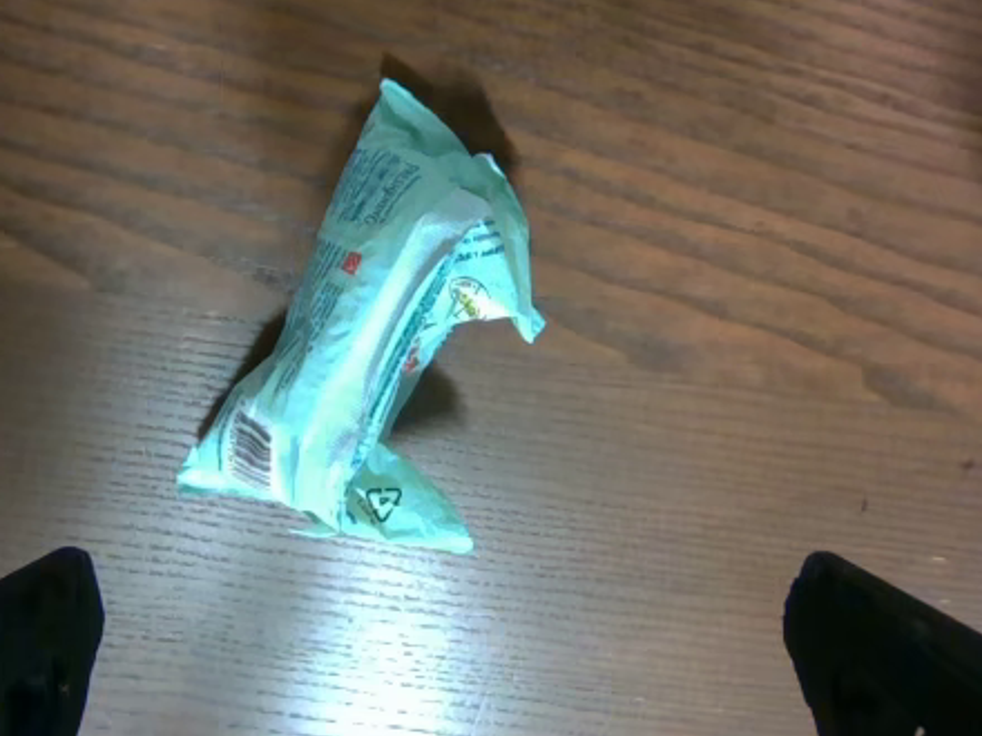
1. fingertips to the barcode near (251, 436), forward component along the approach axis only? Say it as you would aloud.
Eight centimetres
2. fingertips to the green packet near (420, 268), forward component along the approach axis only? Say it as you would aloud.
Nine centimetres
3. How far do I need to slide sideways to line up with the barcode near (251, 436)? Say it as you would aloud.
Left five centimetres
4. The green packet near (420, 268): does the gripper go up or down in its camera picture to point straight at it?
Up
